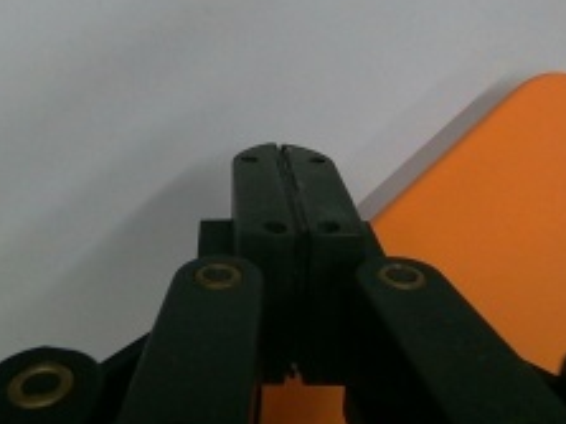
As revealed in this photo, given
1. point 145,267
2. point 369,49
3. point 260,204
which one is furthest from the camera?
point 369,49

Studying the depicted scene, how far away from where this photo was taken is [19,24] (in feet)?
0.397

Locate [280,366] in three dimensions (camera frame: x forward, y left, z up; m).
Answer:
(0.079, 0.001, -0.022)

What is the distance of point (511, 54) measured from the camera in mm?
139

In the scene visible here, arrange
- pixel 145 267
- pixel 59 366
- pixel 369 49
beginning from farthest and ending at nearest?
pixel 369 49 > pixel 145 267 > pixel 59 366

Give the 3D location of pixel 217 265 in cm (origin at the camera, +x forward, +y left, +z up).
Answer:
(7.2, 0.9, -0.7)

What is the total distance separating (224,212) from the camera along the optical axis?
0.386 feet

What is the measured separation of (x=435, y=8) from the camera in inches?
5.49

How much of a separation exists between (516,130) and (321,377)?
0.241 ft

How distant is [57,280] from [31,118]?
0.036 m

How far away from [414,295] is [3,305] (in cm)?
8.1

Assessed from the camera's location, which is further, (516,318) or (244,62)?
(244,62)

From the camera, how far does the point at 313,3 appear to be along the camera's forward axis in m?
0.134

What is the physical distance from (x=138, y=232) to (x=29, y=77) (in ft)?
0.143

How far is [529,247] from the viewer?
110 millimetres

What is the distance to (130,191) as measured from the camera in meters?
0.116

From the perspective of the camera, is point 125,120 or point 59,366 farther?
point 125,120

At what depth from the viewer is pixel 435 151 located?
12.9 centimetres

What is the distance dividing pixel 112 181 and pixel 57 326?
0.032 metres

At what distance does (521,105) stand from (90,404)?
10.8cm

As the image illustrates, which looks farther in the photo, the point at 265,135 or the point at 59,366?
the point at 265,135

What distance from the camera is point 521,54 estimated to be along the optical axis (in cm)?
14.0

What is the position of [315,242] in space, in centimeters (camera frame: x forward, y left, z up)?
(7.6, -0.4, -0.4)
